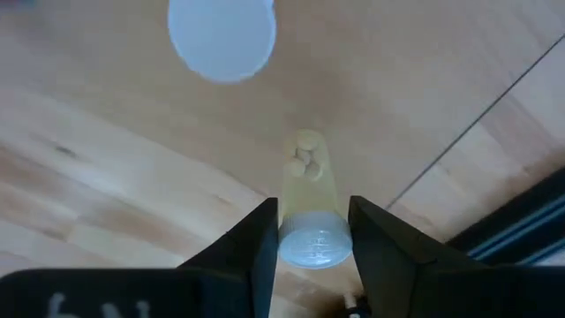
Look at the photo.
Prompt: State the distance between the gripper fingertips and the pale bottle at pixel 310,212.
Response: Roughly 1.2 cm.

